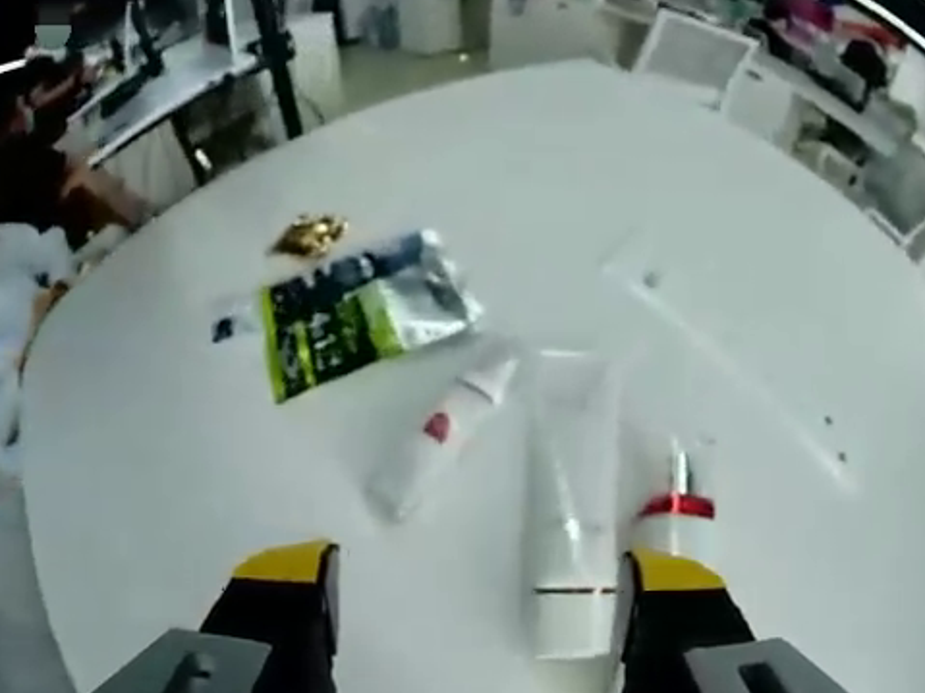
If the image is turned a quarter turn counterclockwise, does the white tube end up higher or lower than the green sachet at [350, 317]?
higher
If a torch held at the camera lights two identical objects, which ends up lit more strongly, the green sachet at [350, 317] or the small red-banded bottle at [674, 495]?
the small red-banded bottle
Suppose you skip the gold packet at [309, 232] except when it is nearer the camera than the white tube. Do you skip the gold packet at [309, 232]?
yes
If a grayscale depth render shows close things white and distant things black, which would be blacker, the green sachet at [350, 317] or the small red-banded bottle at [674, 495]?
the green sachet
Viewed in portrait after a clockwise quarter-turn, does the gold packet at [309, 232] lie toward the bottom or top?
top
Shove the green sachet at [350, 317] away from the small red-banded bottle at [674, 495]: does it go left or right in this picture?
left
